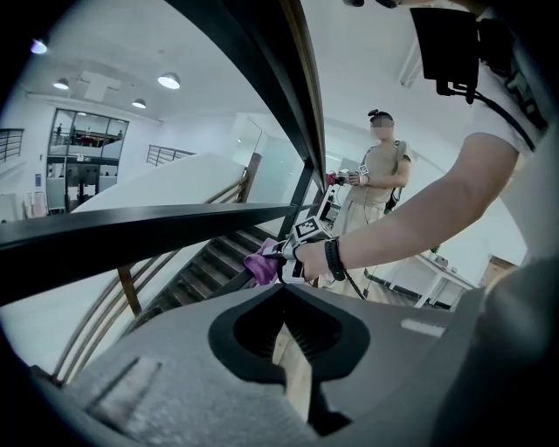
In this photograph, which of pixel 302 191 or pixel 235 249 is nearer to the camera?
pixel 302 191

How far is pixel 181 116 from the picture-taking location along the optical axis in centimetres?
311.8

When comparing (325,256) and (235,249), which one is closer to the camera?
(325,256)

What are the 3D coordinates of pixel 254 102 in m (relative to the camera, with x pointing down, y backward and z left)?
(-2.489, -2.224, 0.567)

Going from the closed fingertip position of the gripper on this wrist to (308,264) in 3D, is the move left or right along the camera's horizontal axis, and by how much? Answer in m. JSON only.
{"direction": "right", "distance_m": 0.051}

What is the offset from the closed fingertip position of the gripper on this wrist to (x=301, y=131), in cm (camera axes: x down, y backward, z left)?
(-22.1, -11.1, -3.1)

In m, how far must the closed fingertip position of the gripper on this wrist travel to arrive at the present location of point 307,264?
0.178

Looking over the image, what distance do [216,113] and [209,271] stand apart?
3.712 m

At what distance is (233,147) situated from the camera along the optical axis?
2.914 m

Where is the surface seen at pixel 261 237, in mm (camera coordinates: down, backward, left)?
(325, -2300, 349)

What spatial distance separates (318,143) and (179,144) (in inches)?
200.10

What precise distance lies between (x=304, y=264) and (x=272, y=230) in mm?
2175

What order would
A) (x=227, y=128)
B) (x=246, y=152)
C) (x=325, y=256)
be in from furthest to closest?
(x=246, y=152) → (x=227, y=128) → (x=325, y=256)

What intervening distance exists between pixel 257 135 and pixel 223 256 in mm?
3563

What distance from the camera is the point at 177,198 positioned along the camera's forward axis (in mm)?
1357

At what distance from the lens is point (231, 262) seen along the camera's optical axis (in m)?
1.869

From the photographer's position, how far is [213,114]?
2.716m

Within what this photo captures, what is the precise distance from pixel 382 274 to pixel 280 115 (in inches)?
96.32

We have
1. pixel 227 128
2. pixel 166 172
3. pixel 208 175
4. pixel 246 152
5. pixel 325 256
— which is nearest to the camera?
pixel 325 256

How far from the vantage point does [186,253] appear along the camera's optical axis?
5.540 feet

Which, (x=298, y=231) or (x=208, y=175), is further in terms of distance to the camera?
(x=208, y=175)

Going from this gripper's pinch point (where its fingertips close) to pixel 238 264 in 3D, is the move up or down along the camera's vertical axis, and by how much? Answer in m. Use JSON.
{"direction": "down", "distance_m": 0.632}

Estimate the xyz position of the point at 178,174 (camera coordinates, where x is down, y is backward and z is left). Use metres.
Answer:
(-0.528, -1.258, 1.190)

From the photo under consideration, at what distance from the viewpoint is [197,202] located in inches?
65.18

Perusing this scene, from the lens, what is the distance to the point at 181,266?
5.318 feet

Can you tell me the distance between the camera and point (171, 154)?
334.3 centimetres

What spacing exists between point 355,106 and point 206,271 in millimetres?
3386
